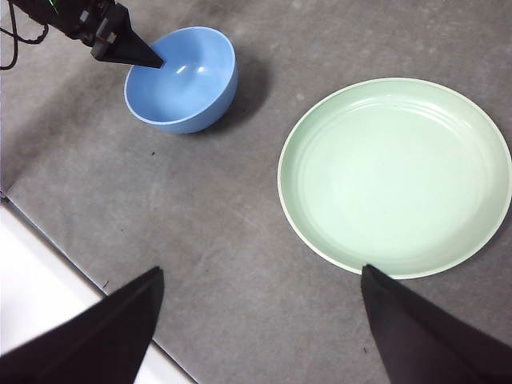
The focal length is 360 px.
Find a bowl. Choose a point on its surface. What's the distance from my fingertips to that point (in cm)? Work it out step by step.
Where the fingertips would meet: pixel (265, 277), depth ≈ 12.3 cm
Bowl: pixel (182, 96), depth ≈ 44.9 cm
Forward = object depth − fingertip depth = 44.9 − 12.3 = 32.6 cm
Right of the fingertips ≈ -10.1 cm
Down from the fingertips ≈ -14.7 cm
Straight-line distance = √(forward² + right² + down²) = √(32.6² + (-10.1)² + (-14.7)²) = 37.2 cm
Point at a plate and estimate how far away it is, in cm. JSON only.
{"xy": [394, 172], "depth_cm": 34.4}
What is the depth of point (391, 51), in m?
0.406
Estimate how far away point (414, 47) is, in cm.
40.0
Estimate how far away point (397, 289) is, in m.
0.101
